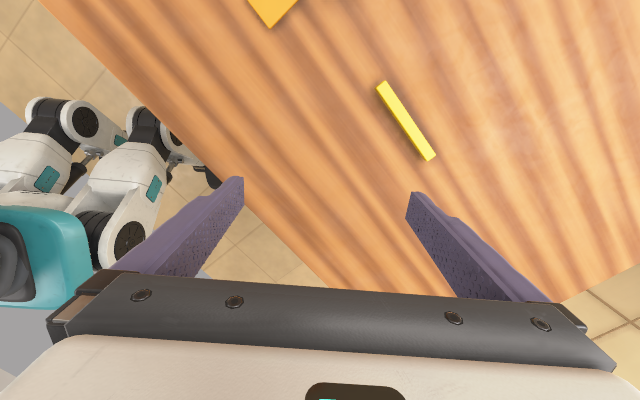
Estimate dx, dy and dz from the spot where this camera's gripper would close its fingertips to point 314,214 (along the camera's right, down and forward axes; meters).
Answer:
(-0.014, 0.025, 0.227)

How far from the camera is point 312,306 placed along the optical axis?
7.0 centimetres

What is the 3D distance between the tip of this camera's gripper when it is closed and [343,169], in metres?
0.21

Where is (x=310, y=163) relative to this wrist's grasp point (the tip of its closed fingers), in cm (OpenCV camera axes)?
(-2.0, -5.4, 19.5)

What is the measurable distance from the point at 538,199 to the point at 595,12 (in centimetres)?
25.1

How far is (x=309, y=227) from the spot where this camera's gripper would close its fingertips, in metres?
0.24

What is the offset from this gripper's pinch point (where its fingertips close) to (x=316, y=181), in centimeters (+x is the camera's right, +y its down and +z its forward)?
(-1.1, -2.8, 20.6)

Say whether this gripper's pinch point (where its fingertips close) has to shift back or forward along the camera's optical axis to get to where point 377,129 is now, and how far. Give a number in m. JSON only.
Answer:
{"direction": "forward", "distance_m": 0.176}

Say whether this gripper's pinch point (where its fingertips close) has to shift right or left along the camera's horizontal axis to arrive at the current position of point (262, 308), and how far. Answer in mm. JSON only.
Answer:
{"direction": "left", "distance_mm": 20}

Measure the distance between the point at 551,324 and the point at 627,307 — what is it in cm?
179.6

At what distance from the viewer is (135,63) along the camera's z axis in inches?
13.90

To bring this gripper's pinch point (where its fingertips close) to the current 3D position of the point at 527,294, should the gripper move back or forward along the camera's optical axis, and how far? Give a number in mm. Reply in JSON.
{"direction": "back", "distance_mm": 109}

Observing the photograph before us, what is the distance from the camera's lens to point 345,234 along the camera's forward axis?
449 mm

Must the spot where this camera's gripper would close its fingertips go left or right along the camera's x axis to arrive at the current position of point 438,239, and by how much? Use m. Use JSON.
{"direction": "right", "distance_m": 0.064}

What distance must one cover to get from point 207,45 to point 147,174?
41.1cm

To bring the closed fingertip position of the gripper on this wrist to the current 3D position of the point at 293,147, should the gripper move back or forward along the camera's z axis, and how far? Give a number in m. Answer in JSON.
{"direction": "forward", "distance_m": 0.186}

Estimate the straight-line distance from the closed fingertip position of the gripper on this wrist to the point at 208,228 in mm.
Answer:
95

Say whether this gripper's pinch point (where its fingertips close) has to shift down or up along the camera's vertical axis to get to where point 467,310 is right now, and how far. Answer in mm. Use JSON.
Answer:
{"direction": "down", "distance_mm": 32}

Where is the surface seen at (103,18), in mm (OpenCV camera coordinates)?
(-274, -229, 334)

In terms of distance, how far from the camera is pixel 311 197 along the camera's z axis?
424 millimetres
